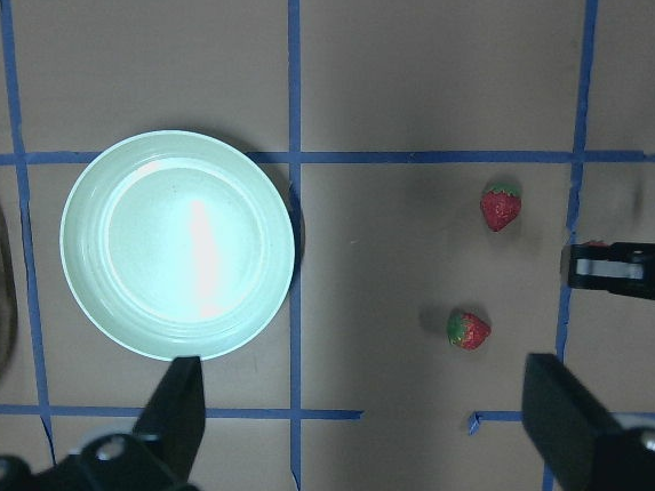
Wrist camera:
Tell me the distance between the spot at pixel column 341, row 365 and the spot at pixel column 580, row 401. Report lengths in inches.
15
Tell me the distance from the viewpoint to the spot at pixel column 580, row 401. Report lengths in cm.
12
